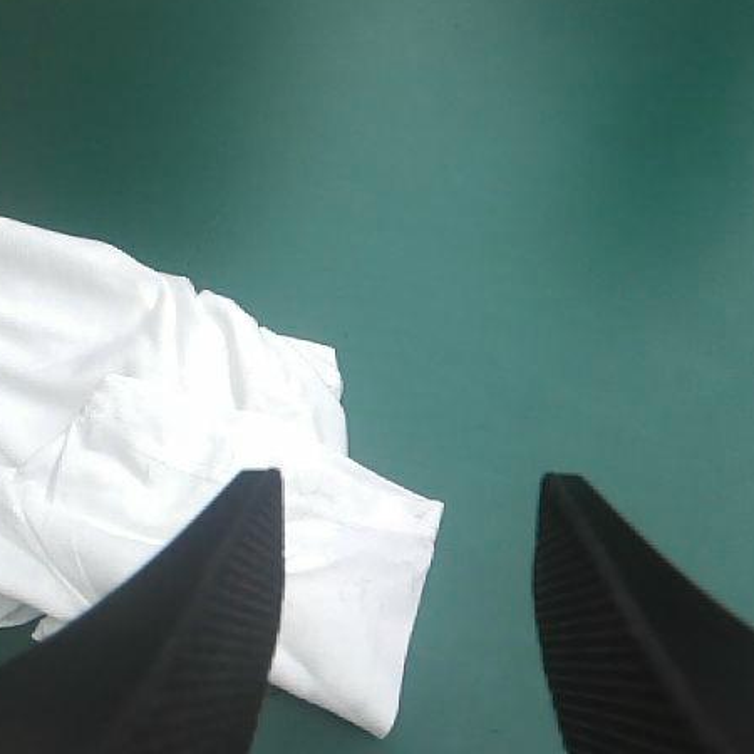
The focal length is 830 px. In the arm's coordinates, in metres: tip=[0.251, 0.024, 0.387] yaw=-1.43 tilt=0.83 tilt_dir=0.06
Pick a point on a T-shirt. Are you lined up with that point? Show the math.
T-shirt: at (87, 404)
Where the gripper would land if lowered vertically: (338, 666)
Error right in the picture ≈ -0.133 m
Error up in the picture ≈ 0.119 m
Picture right, in the arm's axes = (cos(yaw), sin(yaw)) = (cos(-1.43), sin(-1.43)) = (0.140, -0.990)
Picture up, in the arm's axes = (-sin(yaw), cos(yaw)) = (0.990, 0.140)
Move = error right × picture right + error up × picture up = -0.133 × (0.140, -0.990) + 0.119 × (0.990, 0.140) = (0.099, 0.148) m
New position = tip + move = (0.251, 0.024) + (0.099, 0.148) = (0.350, 0.172) m
Distance to move = √(0.099² + 0.148²) = 0.178 m
Lined up (within 0.02 m)? 0.178 ≥ 0.02, so no
